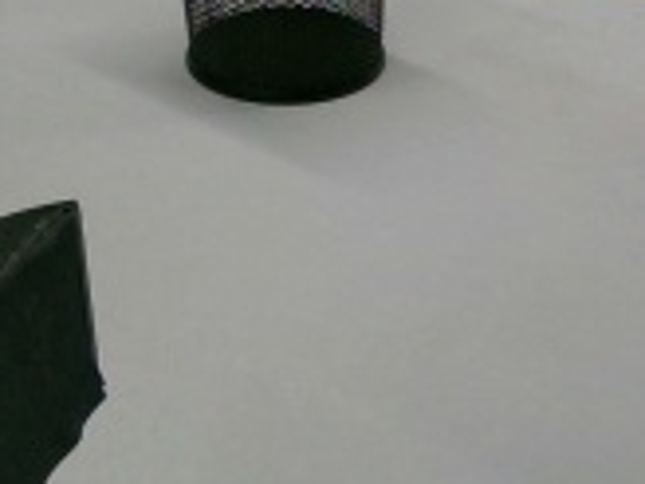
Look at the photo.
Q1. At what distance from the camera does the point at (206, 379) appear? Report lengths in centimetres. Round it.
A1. 22 centimetres

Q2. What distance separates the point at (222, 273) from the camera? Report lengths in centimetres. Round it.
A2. 25 centimetres

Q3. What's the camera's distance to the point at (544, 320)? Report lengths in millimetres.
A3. 231 millimetres

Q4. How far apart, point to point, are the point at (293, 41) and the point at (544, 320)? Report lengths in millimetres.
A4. 146 millimetres

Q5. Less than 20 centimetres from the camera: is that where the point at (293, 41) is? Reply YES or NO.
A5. NO

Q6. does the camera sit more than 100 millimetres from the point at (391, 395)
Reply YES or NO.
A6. YES

